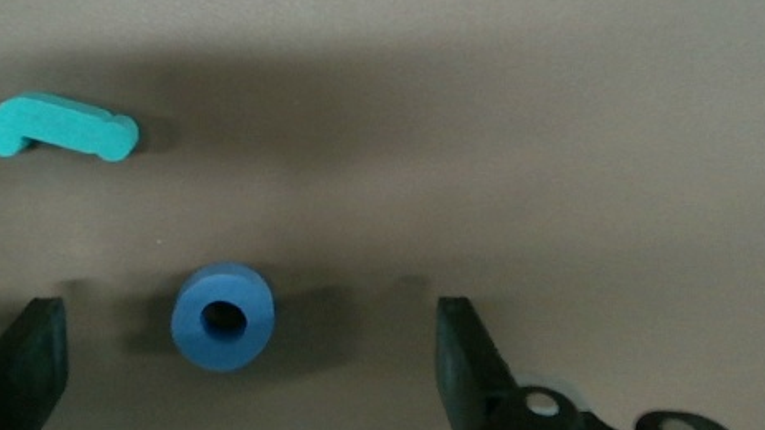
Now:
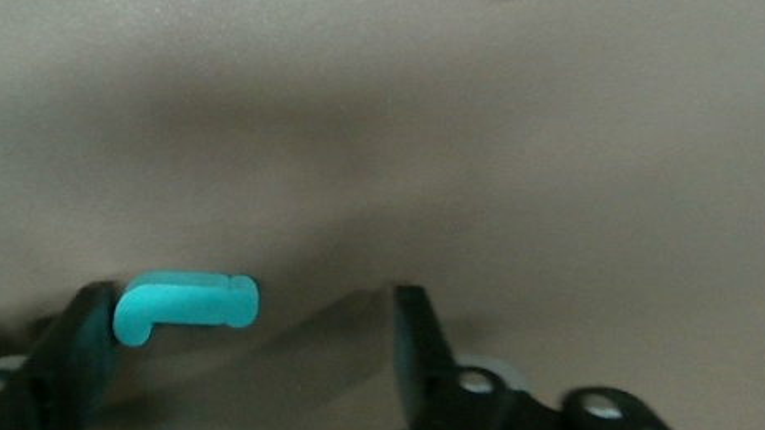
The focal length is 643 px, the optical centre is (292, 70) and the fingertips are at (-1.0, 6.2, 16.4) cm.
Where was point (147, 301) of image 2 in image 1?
[21, 114]
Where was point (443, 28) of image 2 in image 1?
out of view
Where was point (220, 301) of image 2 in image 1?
[96, 131]
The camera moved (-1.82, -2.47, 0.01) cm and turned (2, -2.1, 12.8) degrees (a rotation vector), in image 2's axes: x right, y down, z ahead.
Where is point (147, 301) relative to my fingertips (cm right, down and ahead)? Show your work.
Same point in image 1: (21, 114)
Lens distortion: small
With the camera's turn undone = (21, 114) rotated by (-2, 2.1, -12.8) degrees = (66, 192)
Parallax in y = 192 − 301 = -109 px
Pixels from centre = 192 − 70 = 122 px
Depth = (focal length × move down − pixels from centre × move ahead) / parallax = (643 × (-2.47) − 122 × 0.01) / (-109) = (-1588.21 − 1.22) / (-109) = -1589.43 / (-109) = 14.6 cm
Right of the camera = (x − centre x) × depth / focal length = (147 − 292) × 14.6 / 643 = -3.3 cm
Down from the camera = (y − centre y) × depth / focal length = (301 − 70) × 14.6 / 643 = 5.2 cm
Offset = (right, down, depth) − fingertips = (-3.3, 5.2, 14.6) − (-1.0, 6.2, 16.4) = (-2.3, -1.0, -1.8) cm
If I closed now, would that point be between the fingertips? maybe
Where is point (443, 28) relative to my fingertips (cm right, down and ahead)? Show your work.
Same point in image 1: out of view, so can't triangulate
Depth ≈ 15.2 cm
Right of the camera = (x − centre x) × depth / focal length = (443 − 292) × 15.2 / 643 = 3.6 cm
Down from the camera = (y − centre y) × depth / focal length = (28 − 70) × 15.2 / 643 = -1.0 cm
Offset = (right, down, depth) − fingertips = (3.6, -1.0, 15.2) − (-1.0, 6.2, 16.4) = (4.6, -7.2, -1.2) cm
If I closed now, would that point be between the fingertips? no
